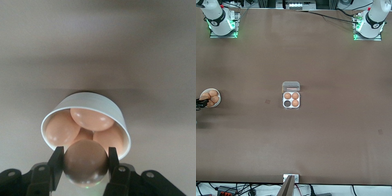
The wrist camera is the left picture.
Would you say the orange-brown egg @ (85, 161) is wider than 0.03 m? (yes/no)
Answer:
yes
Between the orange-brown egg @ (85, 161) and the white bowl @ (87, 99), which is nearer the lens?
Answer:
the orange-brown egg
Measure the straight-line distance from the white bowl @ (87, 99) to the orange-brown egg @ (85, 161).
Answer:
0.078 m
